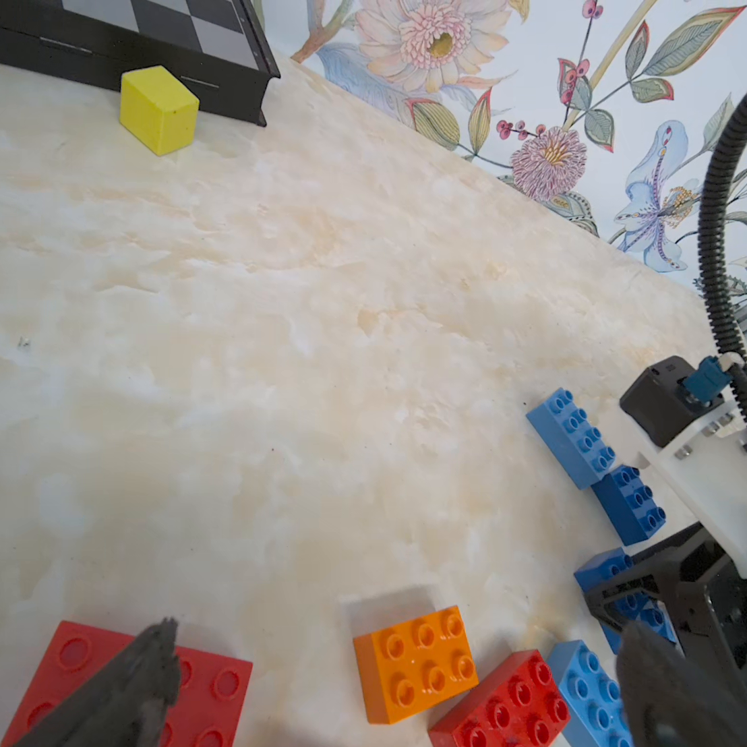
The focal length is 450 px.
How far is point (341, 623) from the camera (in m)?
0.201
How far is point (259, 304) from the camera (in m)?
0.260
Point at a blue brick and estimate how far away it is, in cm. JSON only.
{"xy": [574, 439], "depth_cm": 31.8}
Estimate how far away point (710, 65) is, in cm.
44.9
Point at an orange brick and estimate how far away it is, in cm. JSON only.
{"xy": [412, 659], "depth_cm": 18.9}
